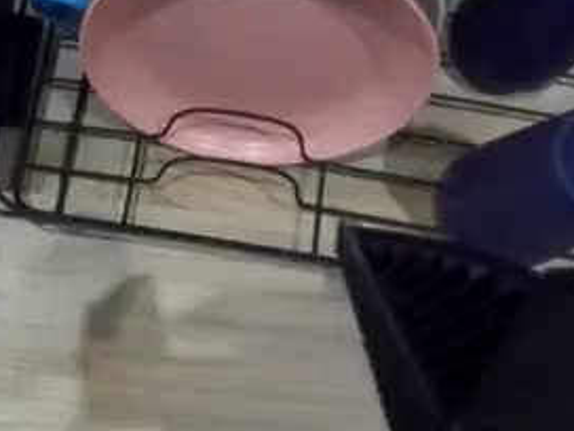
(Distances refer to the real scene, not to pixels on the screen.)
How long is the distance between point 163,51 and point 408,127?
16.9 centimetres

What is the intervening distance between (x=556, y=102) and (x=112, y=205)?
282mm

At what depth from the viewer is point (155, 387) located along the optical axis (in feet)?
1.42

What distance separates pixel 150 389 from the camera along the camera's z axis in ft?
1.42

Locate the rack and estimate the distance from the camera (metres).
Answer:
[313, 174], 0.474 metres

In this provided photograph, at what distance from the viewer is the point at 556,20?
414mm

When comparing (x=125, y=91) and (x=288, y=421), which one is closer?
(x=125, y=91)

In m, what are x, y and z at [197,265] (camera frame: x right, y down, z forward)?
(-0.053, 0.029, 0.451)

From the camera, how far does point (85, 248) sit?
1.444 ft

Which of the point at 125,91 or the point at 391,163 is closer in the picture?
the point at 125,91

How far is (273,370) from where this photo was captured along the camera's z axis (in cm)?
44.7

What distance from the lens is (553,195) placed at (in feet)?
1.21

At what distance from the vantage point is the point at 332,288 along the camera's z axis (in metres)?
0.46

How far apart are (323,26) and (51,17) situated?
0.517ft

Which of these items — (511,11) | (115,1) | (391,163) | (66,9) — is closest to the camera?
(115,1)

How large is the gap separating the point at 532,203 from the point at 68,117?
25.9 cm

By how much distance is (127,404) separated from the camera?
1.408 feet

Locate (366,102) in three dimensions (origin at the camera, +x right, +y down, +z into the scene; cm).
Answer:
(4.1, -6.1, 42.3)
